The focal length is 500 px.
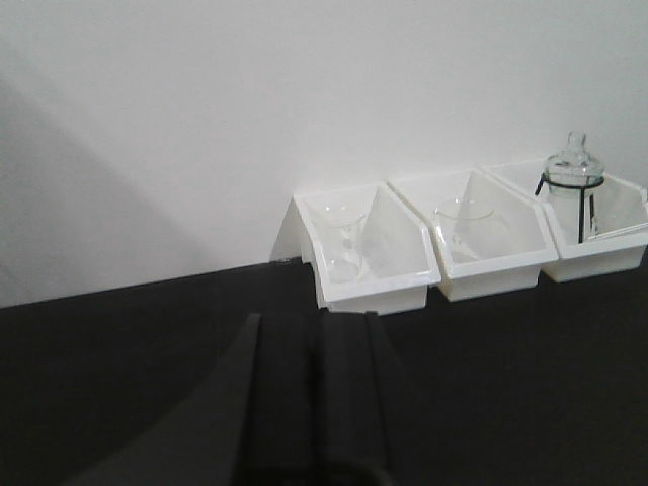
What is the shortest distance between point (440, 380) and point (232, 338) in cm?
26.7

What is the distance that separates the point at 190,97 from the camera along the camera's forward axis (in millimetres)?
711

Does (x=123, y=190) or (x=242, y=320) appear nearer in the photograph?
(x=242, y=320)

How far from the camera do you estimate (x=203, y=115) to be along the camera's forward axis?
28.49 inches

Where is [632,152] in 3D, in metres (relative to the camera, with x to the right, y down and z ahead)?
(0.568, -0.121, 0.891)

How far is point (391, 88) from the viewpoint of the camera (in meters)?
0.761

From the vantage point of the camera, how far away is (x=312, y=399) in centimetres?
8.7

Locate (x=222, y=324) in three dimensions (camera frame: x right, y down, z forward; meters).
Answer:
(-0.122, 0.142, 0.684)

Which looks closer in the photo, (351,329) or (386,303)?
(351,329)

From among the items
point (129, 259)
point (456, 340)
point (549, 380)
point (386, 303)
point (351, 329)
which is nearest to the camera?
point (351, 329)

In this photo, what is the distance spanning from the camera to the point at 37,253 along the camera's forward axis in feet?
2.472

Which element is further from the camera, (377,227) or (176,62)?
(377,227)

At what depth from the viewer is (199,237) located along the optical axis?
0.797m

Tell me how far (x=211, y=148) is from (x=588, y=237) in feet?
1.887

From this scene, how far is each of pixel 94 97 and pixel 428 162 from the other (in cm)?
51.2

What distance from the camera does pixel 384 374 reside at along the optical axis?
92mm

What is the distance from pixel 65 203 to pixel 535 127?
74.8cm

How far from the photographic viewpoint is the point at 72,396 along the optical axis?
58.4cm

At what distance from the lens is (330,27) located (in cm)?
71.1

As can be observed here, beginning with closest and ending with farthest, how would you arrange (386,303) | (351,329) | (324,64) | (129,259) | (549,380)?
(351,329), (549,380), (386,303), (324,64), (129,259)

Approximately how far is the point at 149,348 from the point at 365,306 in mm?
285

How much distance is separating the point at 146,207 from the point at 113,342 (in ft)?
0.671

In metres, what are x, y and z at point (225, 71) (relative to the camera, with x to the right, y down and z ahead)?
(-0.122, -0.211, 0.707)
